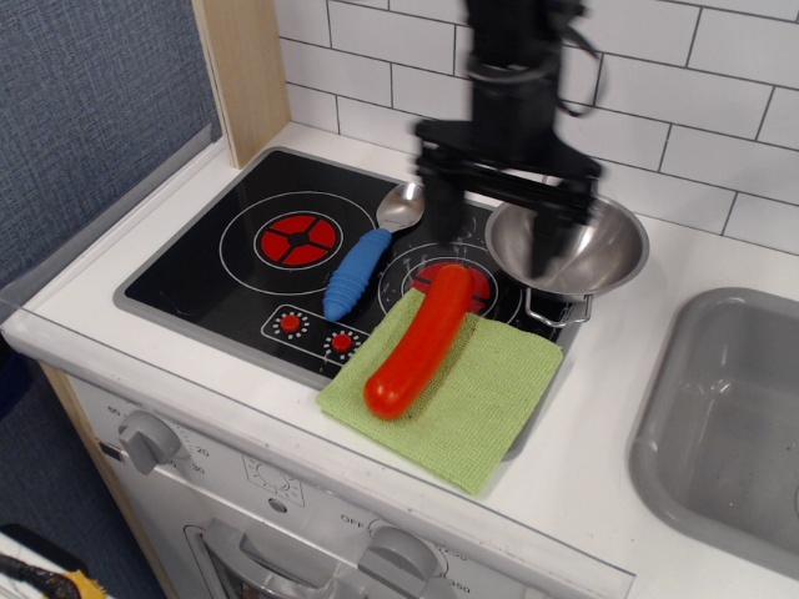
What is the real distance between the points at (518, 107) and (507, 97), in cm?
0.7
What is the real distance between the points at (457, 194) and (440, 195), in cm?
2.0
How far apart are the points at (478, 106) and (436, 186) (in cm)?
5.4
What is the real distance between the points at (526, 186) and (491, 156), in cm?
2.6
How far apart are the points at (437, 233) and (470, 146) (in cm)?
6.2
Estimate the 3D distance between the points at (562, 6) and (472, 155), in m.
0.08
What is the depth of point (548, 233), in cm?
37.1
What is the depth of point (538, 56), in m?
0.34
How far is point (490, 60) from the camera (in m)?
0.33
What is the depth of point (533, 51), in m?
0.33
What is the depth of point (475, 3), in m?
0.32
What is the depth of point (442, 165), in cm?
39.2
